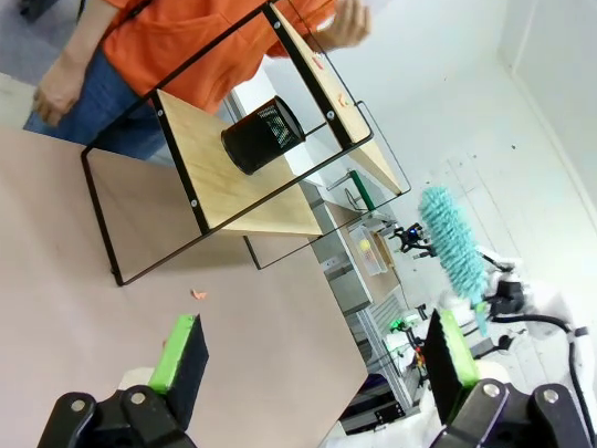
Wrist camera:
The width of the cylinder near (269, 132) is 7.3 cm.
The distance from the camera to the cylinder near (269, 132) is 55.9 cm.
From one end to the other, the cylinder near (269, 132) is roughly 11.2 cm.
